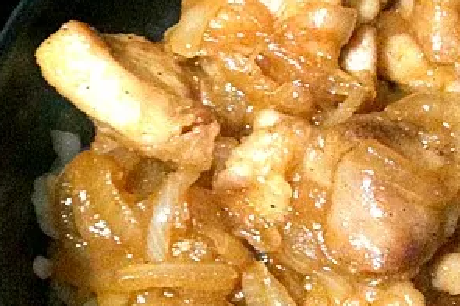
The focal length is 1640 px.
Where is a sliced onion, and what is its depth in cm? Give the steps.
Pixel: (175, 277)
Edges: (102, 280), (237, 277)
Apparent span = sqrt((237 - 102)^2 + (280 - 277)^2) = 135 px
Physical span: about 2.7 cm
Depth = focal length * physical span / apparent span = 1640 * 2.7 / 135 = 32.8 cm
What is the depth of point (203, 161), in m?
0.330
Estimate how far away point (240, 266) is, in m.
0.325
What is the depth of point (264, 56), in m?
0.345
